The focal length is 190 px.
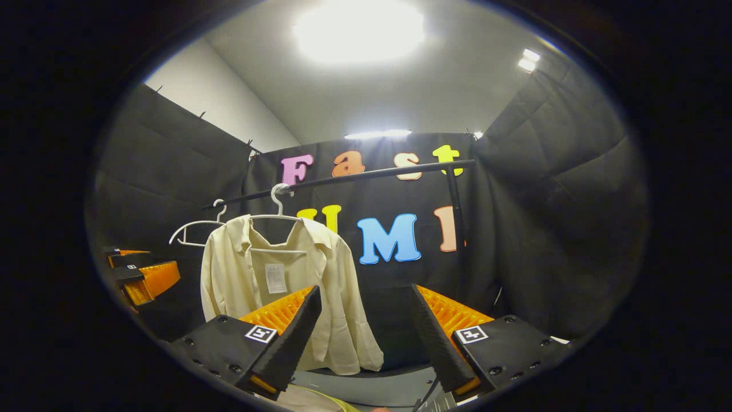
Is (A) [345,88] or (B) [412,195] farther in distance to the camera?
(A) [345,88]

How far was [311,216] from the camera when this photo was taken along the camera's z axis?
1.10 m

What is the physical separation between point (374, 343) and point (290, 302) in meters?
0.55

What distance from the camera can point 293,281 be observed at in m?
0.44

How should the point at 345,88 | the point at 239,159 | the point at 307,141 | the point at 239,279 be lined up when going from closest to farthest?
the point at 239,279, the point at 239,159, the point at 345,88, the point at 307,141

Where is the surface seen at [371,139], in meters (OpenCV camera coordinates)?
(0.032, -0.587, 1.247)

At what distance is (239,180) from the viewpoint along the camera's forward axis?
1.20 meters

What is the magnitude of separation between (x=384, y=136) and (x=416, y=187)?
0.52 meters

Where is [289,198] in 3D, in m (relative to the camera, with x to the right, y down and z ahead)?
(-0.539, -0.089, 1.181)

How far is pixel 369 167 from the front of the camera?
1.17m

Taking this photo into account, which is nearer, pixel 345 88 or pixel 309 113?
pixel 345 88

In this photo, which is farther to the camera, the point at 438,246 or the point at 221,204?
the point at 438,246

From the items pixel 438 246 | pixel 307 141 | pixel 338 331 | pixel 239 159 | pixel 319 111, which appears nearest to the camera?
pixel 338 331

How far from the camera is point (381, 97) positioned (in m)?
2.13

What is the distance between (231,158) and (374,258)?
137.8cm

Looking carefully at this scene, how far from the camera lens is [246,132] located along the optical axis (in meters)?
1.86

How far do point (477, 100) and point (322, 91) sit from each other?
88.76 inches

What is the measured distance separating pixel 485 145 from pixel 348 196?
3.115ft

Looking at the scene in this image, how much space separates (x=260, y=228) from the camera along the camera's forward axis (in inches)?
42.25

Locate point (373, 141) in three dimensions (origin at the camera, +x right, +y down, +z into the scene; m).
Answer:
(0.048, -0.567, 1.238)

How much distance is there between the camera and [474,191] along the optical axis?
0.98 metres

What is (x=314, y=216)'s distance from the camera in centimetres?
110.0

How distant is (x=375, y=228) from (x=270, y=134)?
2.54 m
